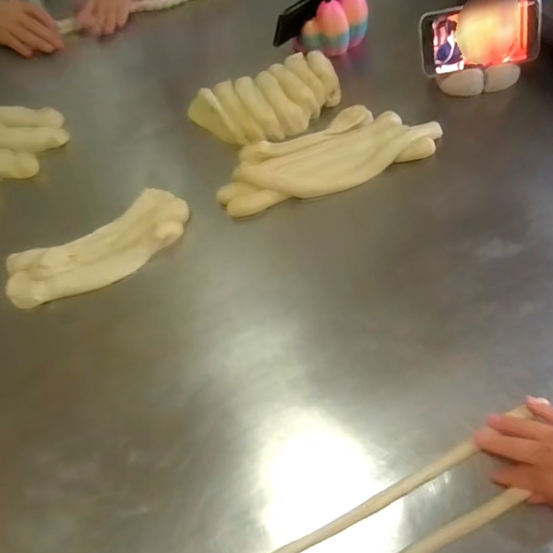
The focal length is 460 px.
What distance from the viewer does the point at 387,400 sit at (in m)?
0.397

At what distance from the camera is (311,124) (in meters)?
0.656

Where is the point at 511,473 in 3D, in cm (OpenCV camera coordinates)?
(18.4, 15.4, 33.3)

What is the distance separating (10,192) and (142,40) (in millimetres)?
418

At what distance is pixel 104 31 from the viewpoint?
2.903 feet

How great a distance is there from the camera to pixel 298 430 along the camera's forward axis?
15.67 inches

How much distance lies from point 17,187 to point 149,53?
404mm

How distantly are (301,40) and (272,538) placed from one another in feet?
2.210

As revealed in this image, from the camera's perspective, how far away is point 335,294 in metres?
0.480

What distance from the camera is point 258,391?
428mm

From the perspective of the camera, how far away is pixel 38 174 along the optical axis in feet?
2.303

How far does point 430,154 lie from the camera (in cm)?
56.3

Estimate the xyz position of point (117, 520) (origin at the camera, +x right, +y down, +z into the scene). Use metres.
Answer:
(-0.130, 0.203, 0.395)

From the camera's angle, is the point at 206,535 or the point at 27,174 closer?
the point at 206,535

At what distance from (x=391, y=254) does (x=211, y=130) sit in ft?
1.074

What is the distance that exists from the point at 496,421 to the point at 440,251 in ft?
0.651

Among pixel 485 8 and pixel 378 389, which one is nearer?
pixel 378 389

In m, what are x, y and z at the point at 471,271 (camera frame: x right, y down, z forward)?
(0.203, -0.005, 0.460)

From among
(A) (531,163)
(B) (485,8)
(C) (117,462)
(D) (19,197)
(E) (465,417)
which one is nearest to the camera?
(E) (465,417)

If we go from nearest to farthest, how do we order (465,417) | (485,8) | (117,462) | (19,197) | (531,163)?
(465,417)
(117,462)
(531,163)
(485,8)
(19,197)

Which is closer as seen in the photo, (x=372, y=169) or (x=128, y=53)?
(x=372, y=169)

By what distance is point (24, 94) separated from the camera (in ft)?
3.110

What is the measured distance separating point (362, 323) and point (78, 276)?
12.49 inches
